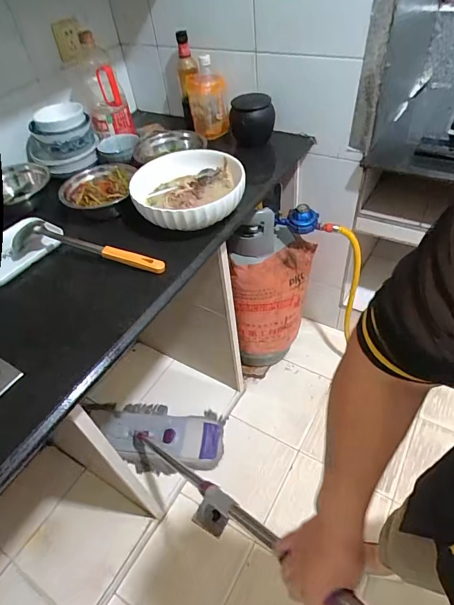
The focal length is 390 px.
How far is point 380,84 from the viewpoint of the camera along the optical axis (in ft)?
2.93

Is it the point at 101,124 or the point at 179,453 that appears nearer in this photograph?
the point at 101,124

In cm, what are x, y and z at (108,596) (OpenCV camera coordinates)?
(-31.3, 77.4, 101.9)

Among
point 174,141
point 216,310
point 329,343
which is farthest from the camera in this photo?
point 329,343

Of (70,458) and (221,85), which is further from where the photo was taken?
(70,458)

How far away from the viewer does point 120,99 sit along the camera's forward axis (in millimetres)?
1064

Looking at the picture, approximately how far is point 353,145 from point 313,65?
26.4cm

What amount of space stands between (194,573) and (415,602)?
1.816 ft

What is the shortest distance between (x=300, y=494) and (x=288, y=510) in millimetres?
61

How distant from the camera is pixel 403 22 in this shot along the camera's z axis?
107.2 centimetres

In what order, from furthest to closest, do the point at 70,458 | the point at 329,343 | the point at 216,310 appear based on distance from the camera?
the point at 329,343 > the point at 70,458 > the point at 216,310

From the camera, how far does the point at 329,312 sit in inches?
59.75

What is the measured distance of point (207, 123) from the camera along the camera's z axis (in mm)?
1103

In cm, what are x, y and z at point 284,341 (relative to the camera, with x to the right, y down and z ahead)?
(19.4, 13.3, 131.3)

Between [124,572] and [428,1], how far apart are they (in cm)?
175.5

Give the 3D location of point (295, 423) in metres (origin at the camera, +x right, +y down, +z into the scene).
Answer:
(0.233, 0.415, 1.320)

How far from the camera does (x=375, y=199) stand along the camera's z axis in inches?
43.69

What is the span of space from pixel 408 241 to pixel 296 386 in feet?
2.03

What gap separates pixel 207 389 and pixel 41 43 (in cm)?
114.1

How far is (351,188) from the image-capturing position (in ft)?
3.56

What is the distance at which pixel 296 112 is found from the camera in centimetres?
131.9

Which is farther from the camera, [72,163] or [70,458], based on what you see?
[70,458]

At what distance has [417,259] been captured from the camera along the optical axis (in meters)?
0.26
